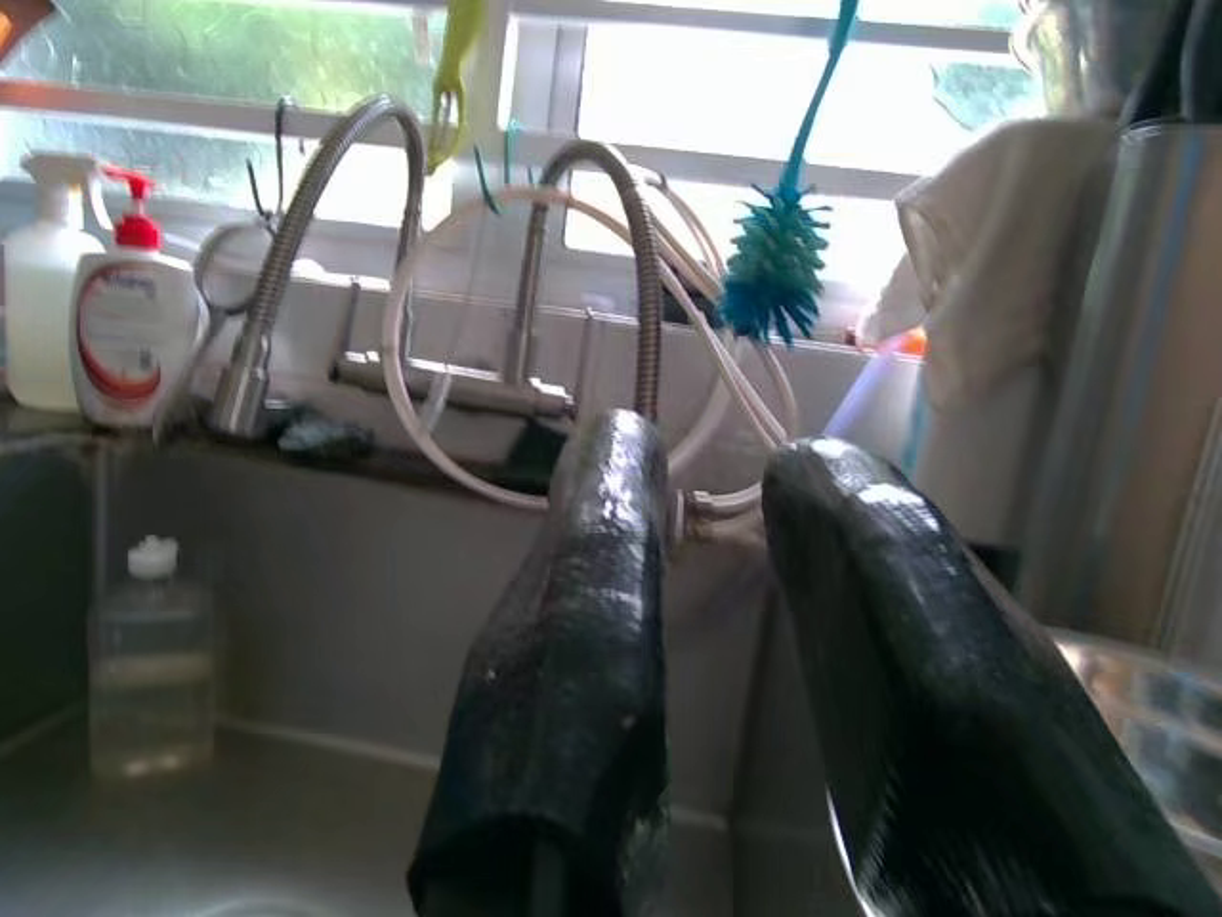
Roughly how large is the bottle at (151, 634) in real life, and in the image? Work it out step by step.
True span ≈ 16.7 cm
Edges: (151, 537), (151, 774)
Apparent span = 774 - 537 = 237 px
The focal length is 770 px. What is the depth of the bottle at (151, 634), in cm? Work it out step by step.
Depth = focal length × true span / apparent span = 770 × 16.7 / 237 = 54.3 cm
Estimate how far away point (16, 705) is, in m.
0.534
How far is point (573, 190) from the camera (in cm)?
51.9
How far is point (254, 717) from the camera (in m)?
0.587
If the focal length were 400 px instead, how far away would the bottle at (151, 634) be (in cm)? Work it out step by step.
Depth = focal length × true span / apparent span = 400 × 16.7 / 237 = 28.2 cm
